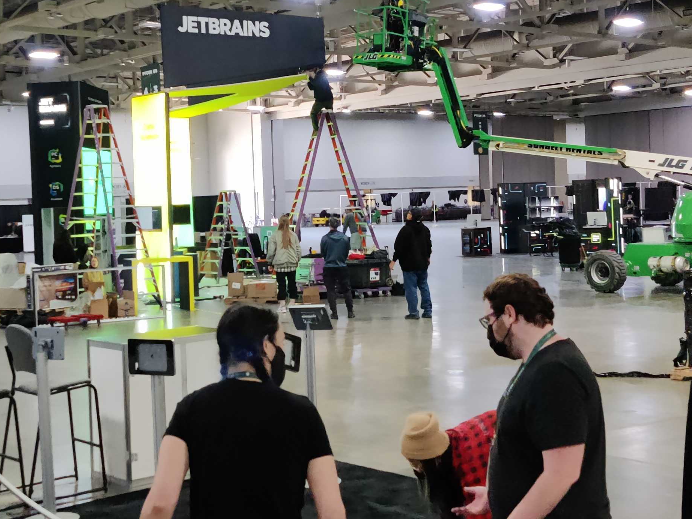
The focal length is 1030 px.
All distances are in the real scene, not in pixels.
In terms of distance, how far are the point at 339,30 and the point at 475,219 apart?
62.4 ft

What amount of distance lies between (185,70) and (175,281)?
8.81m

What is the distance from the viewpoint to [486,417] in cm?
399

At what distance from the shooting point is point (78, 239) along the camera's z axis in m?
14.5

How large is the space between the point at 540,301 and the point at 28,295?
12.4 meters

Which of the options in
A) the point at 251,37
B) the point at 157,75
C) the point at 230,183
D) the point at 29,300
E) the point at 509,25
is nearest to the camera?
the point at 251,37

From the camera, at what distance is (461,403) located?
8051 mm

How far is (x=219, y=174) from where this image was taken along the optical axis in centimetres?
2800

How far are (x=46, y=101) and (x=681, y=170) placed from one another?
869cm

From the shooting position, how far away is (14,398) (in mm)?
6408

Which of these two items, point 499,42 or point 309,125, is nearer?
point 499,42

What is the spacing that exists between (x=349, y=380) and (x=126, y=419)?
3444 millimetres

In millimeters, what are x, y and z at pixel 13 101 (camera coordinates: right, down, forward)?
(-9165, -4371, 27495)

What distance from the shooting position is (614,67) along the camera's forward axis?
2435 cm

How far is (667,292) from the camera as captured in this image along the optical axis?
17.1 metres

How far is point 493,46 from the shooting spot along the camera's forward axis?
22.1 m

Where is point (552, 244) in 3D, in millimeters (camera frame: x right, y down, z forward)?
(4847, -371, 25465)

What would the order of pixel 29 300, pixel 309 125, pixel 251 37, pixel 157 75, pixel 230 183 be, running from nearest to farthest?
pixel 251 37 → pixel 29 300 → pixel 157 75 → pixel 230 183 → pixel 309 125

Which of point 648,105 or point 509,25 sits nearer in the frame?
point 509,25

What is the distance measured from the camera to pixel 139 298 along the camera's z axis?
53.3 feet

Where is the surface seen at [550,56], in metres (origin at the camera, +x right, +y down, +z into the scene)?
(4.42, -4.48, 23.30)

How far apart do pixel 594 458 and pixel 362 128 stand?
114 ft

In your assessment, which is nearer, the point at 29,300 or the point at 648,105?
the point at 29,300
